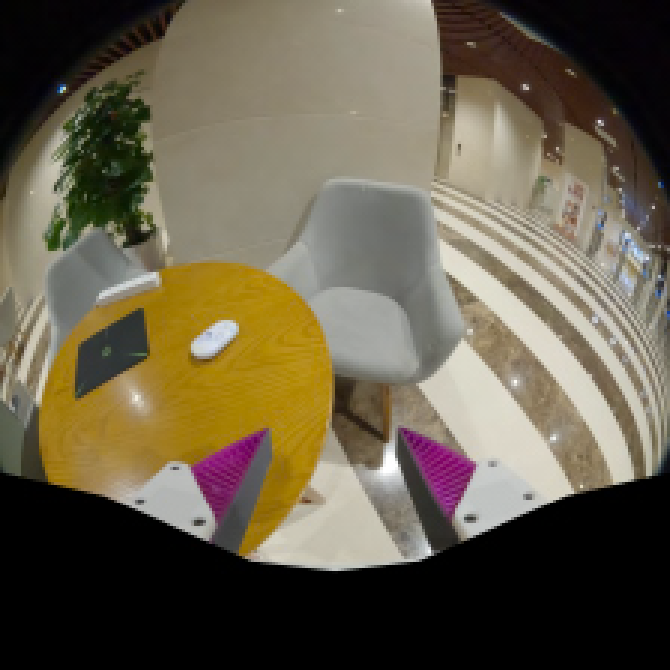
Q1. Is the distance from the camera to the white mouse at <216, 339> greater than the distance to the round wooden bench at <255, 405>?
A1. Yes

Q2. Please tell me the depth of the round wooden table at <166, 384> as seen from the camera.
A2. 387 millimeters

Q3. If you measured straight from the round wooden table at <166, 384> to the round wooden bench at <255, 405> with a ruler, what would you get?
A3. 181 millimeters

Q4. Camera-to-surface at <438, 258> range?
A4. 1001 millimeters

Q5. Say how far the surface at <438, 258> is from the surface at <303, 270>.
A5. 557 millimeters

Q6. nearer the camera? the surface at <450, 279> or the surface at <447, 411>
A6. The surface at <447, 411>

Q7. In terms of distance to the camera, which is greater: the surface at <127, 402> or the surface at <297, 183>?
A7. The surface at <297, 183>

